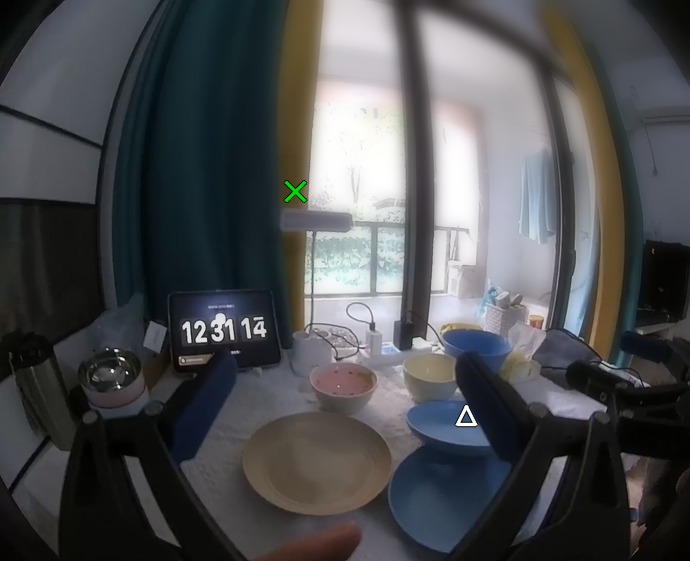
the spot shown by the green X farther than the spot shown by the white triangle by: 20.8 centimetres.
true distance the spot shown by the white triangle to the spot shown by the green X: 55.4 centimetres.
